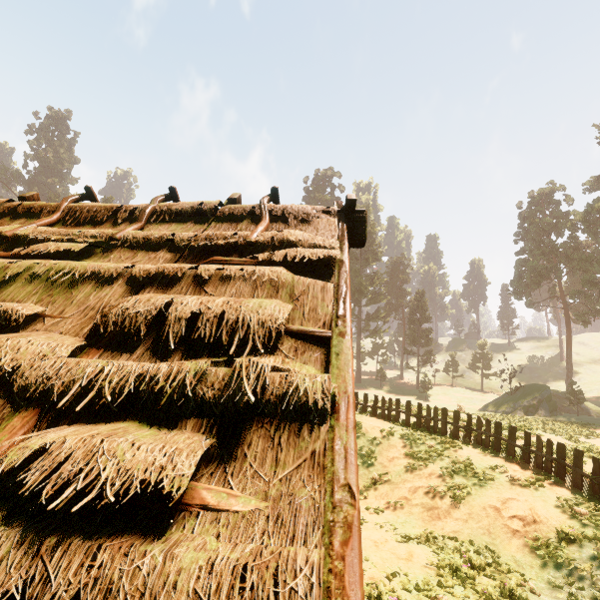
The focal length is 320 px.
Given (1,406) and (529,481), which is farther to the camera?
(529,481)

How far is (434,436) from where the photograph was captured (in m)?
15.7

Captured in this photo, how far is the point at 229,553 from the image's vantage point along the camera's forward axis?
1317 mm

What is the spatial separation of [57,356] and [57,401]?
0.41 meters

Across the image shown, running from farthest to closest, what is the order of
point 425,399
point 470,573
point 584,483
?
point 425,399
point 584,483
point 470,573

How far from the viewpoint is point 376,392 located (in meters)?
47.3

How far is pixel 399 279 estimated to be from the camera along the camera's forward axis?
6025cm

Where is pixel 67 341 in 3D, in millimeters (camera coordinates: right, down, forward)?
(-1939, 351, 2671)

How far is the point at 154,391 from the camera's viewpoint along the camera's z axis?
84.0 inches

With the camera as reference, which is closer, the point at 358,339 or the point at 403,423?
the point at 403,423

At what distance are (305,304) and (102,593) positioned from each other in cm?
238

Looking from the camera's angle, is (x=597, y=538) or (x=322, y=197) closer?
(x=597, y=538)

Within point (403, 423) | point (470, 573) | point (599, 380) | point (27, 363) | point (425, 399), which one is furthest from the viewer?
point (599, 380)

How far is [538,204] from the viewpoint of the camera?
46.2 m

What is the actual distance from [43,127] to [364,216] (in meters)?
91.2

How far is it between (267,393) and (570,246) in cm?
5301

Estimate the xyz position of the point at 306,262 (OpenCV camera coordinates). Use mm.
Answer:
(90, -480, 4066)

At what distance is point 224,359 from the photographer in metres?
2.56

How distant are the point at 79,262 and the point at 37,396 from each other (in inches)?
82.6

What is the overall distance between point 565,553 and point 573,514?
1550 millimetres

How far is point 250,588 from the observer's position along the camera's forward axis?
1.32 metres

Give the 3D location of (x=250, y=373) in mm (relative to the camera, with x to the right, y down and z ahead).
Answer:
(-327, 486, 2093)

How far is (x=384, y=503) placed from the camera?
40.7ft
